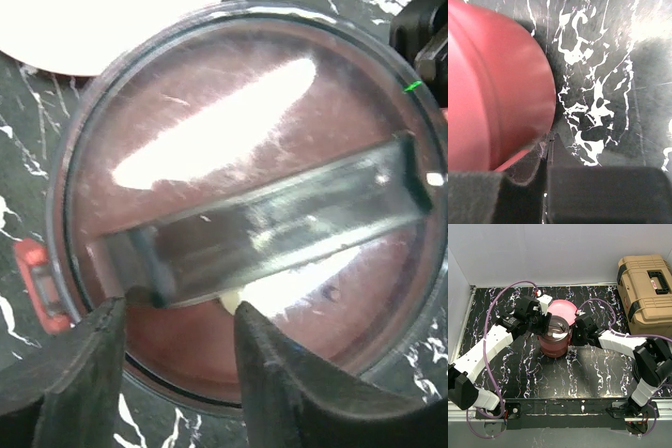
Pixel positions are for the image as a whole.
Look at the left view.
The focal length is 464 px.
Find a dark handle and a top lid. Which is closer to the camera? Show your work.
Dark handle: pixel (276, 216), depth ~ 13.6 cm
Top lid: pixel (201, 98), depth ~ 15.8 cm
Depths: 13.6 < 15.8
Closer: dark handle
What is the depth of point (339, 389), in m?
0.077
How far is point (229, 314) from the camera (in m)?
0.164
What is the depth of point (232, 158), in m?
0.161
